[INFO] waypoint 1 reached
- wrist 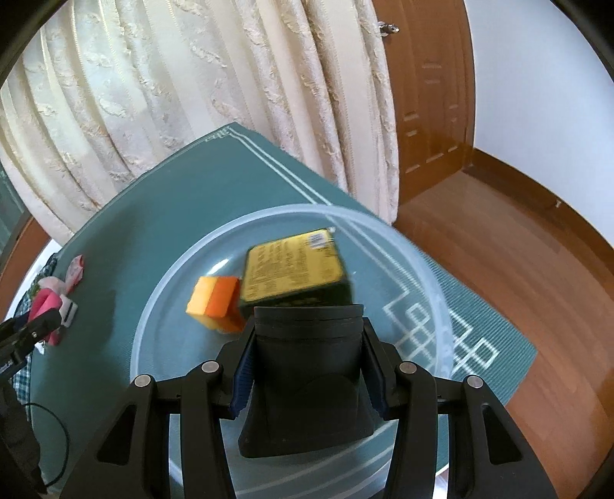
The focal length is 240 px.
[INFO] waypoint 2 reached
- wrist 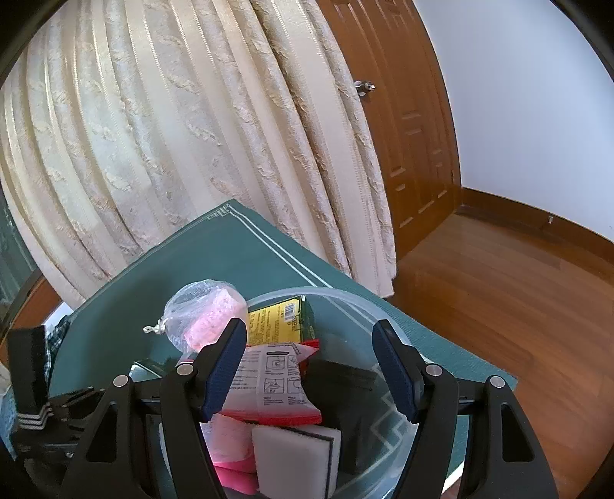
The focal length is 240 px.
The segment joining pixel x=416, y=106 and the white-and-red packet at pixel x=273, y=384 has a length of one thousand three hundred eighty-five millimetres.
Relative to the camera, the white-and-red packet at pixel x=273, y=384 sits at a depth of one hundred twenty-four millimetres.
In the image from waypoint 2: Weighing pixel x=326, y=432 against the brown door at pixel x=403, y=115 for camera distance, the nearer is pixel x=326, y=432.
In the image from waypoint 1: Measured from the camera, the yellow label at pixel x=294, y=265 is one hundred forty-seven millimetres away.
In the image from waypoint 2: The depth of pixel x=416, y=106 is nine hundred eighty-one millimetres.
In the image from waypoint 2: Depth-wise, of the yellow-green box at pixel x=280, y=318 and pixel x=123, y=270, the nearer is the yellow-green box at pixel x=280, y=318.
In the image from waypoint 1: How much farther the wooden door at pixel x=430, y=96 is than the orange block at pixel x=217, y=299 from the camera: seven hundred five millimetres.
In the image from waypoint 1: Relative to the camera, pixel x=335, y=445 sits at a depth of eighty-five millimetres.
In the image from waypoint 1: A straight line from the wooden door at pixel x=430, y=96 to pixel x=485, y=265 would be eight hundred seventy-three millimetres long.
